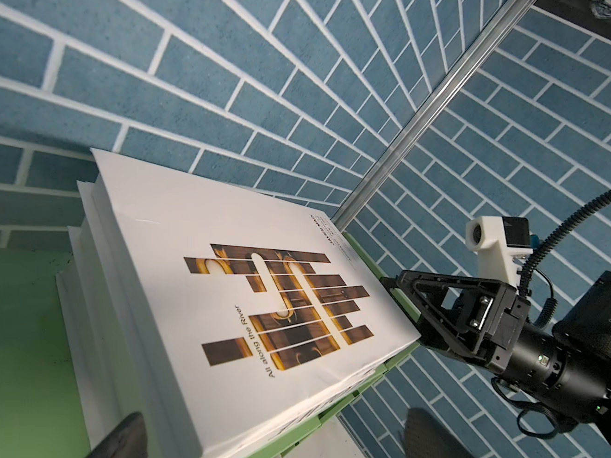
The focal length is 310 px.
> Of the spot at pixel (400, 344) and the spot at pixel (352, 69), which has the smaller depth?
spot at pixel (400, 344)
> distance the spot at pixel (43, 218) and the spot at pixel (426, 177)
In centimetres, please. Leave out the unit.
69.1
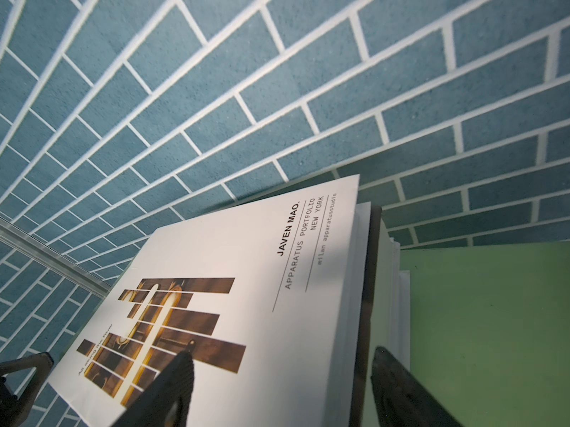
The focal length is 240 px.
> Of the spot at pixel (547, 233) and the spot at pixel (16, 327), which has the smaller depth?
spot at pixel (547, 233)
> distance the spot at pixel (10, 30) and the spot at pixel (482, 390)
In centimetres, please. Leave out the unit.
51.8
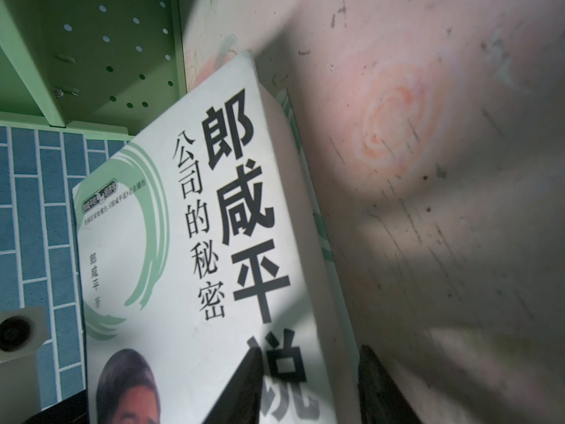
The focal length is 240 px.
> Of the spot at pixel (152, 54) and the spot at pixel (163, 140), which has the smaller depth?
spot at pixel (163, 140)
> distance the spot at pixel (417, 71) and the spot at pixel (163, 140)
In centimetres, please. Leave out the unit.
13.2
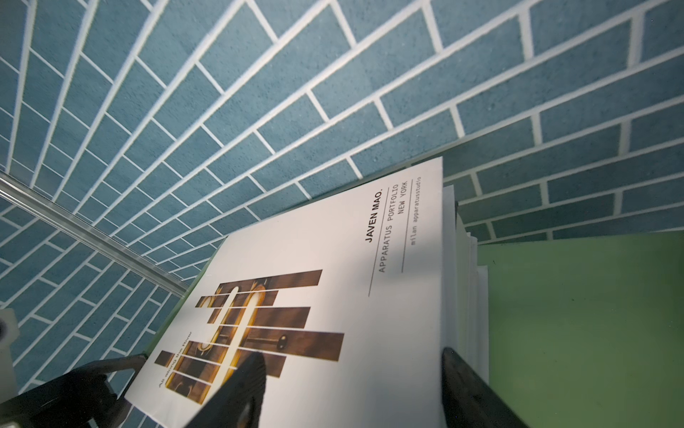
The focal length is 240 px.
> Of the spot at pixel (267, 335) and the spot at pixel (483, 31), which has the smaller depth?
spot at pixel (267, 335)
> distance the spot at pixel (205, 55) and the spot at pixel (483, 31)
In centimetres, please. Leave out the unit.
26.7
